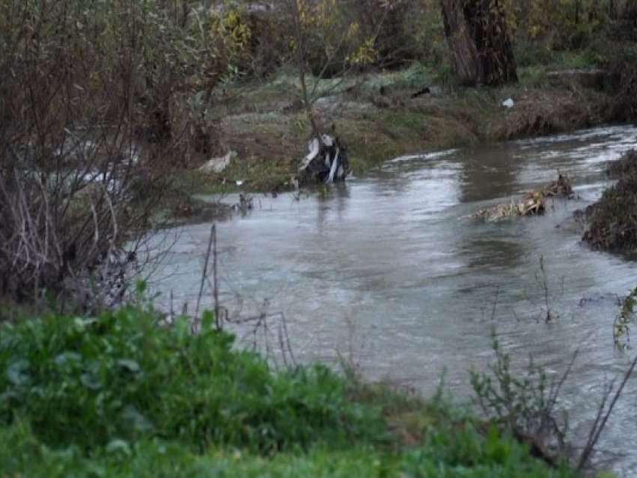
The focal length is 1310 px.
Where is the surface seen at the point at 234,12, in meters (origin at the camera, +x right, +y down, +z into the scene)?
(-1.63, -4.40, 25.34)

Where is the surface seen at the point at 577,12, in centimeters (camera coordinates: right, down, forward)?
(656, -574, 3309)

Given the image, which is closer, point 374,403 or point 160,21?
point 374,403

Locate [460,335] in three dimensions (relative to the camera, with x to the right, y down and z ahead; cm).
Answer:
(129, 88, 1185)

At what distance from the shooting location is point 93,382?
20.7ft

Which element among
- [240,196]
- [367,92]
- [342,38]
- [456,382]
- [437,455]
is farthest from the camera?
[367,92]

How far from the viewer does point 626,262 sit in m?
14.6

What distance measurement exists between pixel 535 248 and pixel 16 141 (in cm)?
721

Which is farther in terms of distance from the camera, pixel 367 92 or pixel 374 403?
pixel 367 92

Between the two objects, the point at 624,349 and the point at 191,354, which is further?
the point at 624,349

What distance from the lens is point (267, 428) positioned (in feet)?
20.7

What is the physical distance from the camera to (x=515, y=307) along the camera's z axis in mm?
12836

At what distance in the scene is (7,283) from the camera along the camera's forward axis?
828 cm

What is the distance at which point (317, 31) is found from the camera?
28938 millimetres

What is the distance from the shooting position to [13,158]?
34.5 feet

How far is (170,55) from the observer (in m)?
15.1

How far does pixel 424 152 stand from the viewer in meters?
27.1

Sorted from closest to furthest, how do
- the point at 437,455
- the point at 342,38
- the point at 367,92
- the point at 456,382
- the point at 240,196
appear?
1. the point at 437,455
2. the point at 456,382
3. the point at 240,196
4. the point at 342,38
5. the point at 367,92

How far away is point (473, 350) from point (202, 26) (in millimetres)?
9429

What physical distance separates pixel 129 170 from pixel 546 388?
13.2 ft

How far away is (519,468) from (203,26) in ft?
48.1

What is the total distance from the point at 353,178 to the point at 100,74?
39.2ft

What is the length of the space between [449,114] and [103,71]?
18.1 metres
